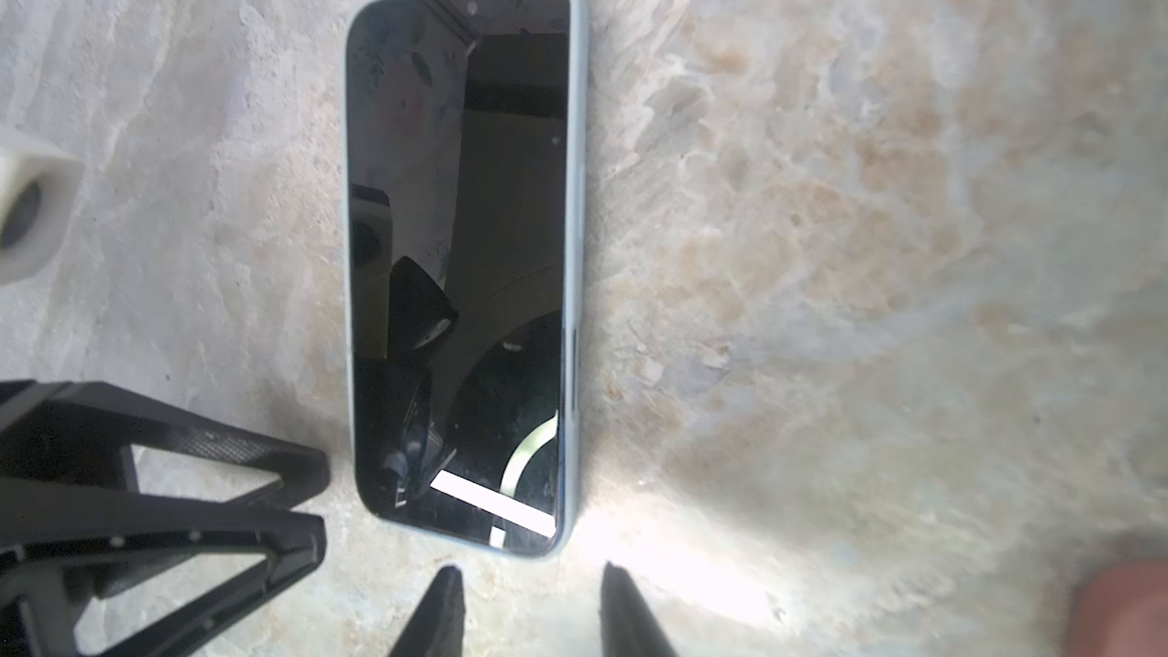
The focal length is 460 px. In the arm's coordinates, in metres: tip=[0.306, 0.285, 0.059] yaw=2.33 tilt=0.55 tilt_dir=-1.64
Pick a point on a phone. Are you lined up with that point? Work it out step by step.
Phone: pixel (463, 189)
Going straight down, the gripper lands at: (584, 503)
Error right in the image ≈ -0.036 m
Error up in the image ≈ 0.086 m
Image right, in the arm's axes = (cos(yaw), sin(yaw)) = (cos(2.33), sin(2.33)) = (-0.688, 0.725)
Image up, in the arm's axes = (-sin(yaw), cos(yaw)) = (-0.725, -0.688)
Move = error right · image right + error up · image up = -0.036 · (-0.688, 0.725) + 0.086 · (-0.725, -0.688) = (-0.038, -0.085) m
Target = tip + move = (0.306, 0.285) + (-0.038, -0.085) = (0.268, 0.200) m
Length of the move = √((-0.038)² + (-0.085)²) = 0.093 m
Lined up (within 0.02 m)? 0.093 ≥ 0.02, so no
